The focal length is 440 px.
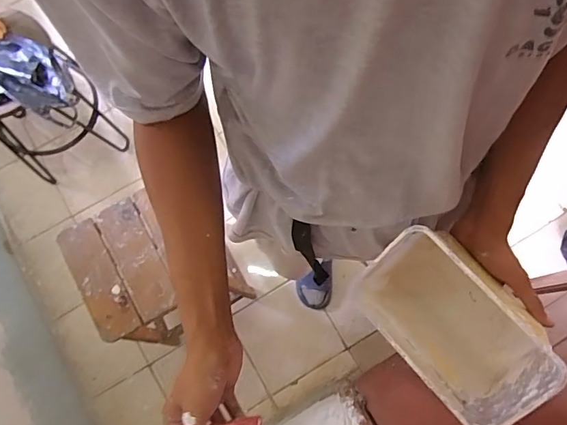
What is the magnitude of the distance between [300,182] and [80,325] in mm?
1387

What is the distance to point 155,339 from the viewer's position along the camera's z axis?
1324 mm

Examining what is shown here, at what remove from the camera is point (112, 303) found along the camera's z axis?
1.047m

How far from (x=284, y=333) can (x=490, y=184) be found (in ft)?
3.744

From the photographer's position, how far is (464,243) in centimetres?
51.9

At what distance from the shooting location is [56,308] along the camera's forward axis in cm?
157.7

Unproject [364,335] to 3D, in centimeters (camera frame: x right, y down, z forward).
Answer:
(28.4, 43.0, 149.3)

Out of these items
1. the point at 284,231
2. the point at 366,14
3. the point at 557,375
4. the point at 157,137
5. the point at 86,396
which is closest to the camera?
the point at 366,14

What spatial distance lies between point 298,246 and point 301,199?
108mm

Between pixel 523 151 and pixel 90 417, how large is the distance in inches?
57.87

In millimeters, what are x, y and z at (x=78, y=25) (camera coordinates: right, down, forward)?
(-151, -138, 355)

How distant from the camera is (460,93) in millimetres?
302

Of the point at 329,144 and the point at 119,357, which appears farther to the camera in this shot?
the point at 119,357

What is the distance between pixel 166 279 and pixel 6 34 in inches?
33.55

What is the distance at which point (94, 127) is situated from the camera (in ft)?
5.185

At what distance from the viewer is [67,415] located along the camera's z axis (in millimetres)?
1355

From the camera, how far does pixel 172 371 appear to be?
1.523m

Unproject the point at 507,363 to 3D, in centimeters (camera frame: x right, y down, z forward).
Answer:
(26.8, 18.1, 49.9)

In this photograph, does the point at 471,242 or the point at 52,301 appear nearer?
the point at 471,242

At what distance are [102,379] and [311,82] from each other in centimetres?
145.5

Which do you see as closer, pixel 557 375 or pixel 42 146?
pixel 557 375

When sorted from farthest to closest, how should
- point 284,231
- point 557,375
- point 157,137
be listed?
point 284,231, point 157,137, point 557,375

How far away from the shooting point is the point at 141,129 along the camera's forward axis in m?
0.476
